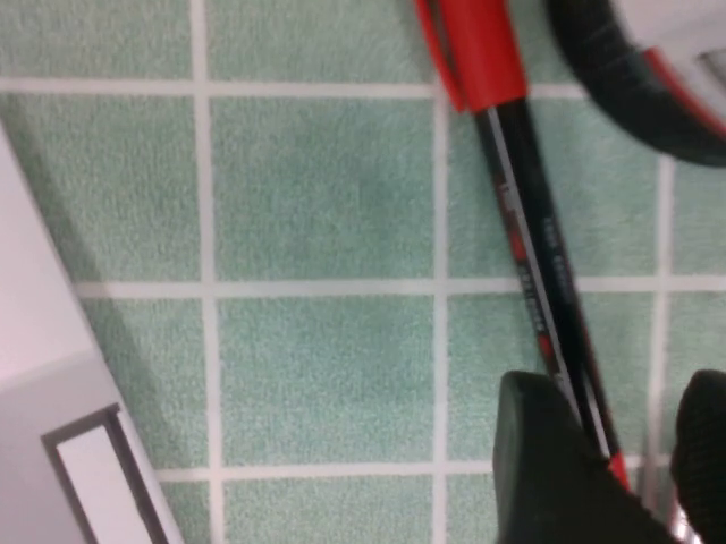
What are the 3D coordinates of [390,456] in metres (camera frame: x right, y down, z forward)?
(0.006, 0.044, 0.171)

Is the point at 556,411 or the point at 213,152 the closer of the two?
the point at 556,411

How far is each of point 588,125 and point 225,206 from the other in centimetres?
8.8

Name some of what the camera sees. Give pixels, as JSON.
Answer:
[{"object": "pen", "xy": [522, 217]}]

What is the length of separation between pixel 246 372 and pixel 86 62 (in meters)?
0.079

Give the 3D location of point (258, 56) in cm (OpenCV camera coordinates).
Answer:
(-2.4, -5.1, 15.8)

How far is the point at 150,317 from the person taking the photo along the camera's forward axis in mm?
164

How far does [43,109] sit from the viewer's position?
15.8 cm

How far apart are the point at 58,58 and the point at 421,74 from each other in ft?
0.268

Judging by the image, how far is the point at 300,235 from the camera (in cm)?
16.4

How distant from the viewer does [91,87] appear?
15.7 cm

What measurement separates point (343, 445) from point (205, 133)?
0.268 ft

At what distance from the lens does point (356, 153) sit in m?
0.163

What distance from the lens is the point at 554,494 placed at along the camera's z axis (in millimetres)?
73

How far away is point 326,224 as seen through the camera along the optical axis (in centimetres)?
16.4

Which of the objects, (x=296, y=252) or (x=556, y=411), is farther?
(x=296, y=252)

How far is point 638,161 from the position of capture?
6.57 inches
